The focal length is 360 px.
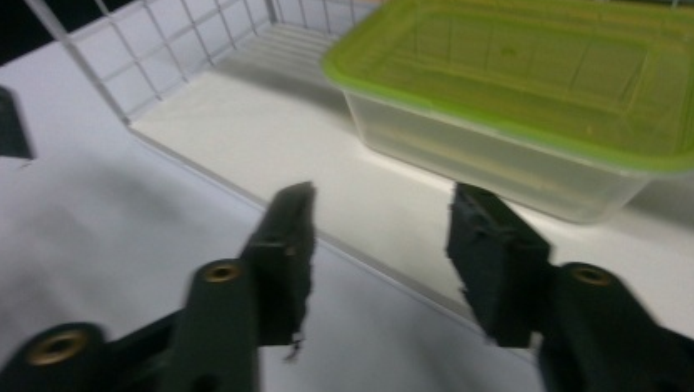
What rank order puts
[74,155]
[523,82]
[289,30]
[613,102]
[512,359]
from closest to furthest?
[512,359] → [613,102] → [523,82] → [74,155] → [289,30]

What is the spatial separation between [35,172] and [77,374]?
0.859ft

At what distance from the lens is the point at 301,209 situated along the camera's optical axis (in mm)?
88

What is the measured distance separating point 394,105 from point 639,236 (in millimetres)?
115

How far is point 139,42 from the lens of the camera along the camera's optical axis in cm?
35.1

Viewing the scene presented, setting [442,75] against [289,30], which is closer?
[442,75]

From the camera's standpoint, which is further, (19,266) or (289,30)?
(289,30)

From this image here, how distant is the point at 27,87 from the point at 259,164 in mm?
271

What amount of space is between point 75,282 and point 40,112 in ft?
0.617

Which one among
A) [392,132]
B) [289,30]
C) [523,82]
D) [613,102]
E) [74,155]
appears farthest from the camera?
[289,30]

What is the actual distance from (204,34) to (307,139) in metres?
0.206

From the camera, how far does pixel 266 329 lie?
78mm

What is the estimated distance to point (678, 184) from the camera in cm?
16.2

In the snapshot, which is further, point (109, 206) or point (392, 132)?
point (109, 206)

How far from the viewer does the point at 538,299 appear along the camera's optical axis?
0.244 ft

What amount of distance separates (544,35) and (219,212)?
8.18 inches

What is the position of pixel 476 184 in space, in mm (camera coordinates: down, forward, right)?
(-6, 173, 62)

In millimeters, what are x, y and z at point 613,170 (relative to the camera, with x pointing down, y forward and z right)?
(-8, 118, 87)

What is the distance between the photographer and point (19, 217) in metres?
0.218

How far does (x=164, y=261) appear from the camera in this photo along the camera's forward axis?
186 millimetres

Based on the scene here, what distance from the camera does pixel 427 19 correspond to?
8.80 inches

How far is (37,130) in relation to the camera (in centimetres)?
27.4

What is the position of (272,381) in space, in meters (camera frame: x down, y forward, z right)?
(0.073, 0.143, -0.029)
